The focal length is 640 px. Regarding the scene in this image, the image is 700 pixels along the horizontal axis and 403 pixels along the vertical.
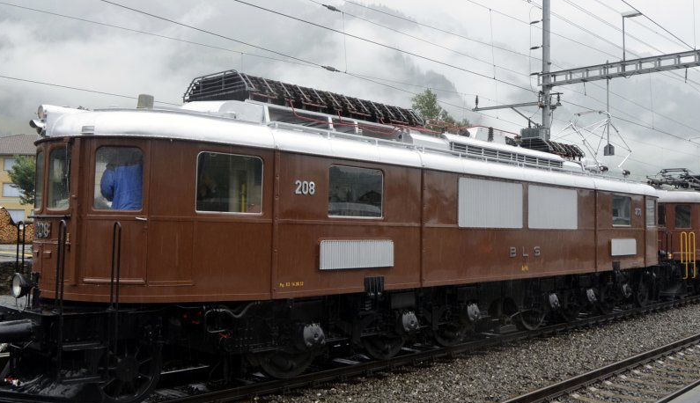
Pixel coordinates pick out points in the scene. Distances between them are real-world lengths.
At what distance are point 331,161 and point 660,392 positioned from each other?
549cm

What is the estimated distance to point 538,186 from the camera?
1233 centimetres

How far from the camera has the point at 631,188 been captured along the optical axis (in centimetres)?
1565

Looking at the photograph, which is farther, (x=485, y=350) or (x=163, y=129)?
(x=485, y=350)

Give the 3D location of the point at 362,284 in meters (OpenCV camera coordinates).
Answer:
(0.18, 1.17, 8.95)

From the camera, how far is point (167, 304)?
288 inches

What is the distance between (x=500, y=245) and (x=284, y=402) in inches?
209

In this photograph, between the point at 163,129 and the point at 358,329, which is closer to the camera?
the point at 163,129

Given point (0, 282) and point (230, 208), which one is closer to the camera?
point (230, 208)

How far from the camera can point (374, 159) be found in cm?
908

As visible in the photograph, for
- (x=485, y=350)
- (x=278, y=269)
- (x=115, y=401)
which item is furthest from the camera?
(x=485, y=350)

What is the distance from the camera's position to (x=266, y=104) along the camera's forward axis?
8.72 metres

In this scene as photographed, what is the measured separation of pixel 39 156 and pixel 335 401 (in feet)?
15.7

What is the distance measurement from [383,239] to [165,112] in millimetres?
3550

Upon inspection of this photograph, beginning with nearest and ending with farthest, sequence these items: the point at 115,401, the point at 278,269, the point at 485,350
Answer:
1. the point at 115,401
2. the point at 278,269
3. the point at 485,350

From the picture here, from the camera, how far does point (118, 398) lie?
22.7ft

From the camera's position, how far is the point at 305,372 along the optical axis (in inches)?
354

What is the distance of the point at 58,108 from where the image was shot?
26.0 feet

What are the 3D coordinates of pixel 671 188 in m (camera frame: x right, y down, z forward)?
(11.33, -0.45, 22.00)

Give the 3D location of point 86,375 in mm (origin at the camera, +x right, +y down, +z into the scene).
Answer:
(-2682, 1772, 6636)

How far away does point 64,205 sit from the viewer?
7.43m

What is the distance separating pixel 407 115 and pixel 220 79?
354 centimetres

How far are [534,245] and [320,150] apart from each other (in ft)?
18.6
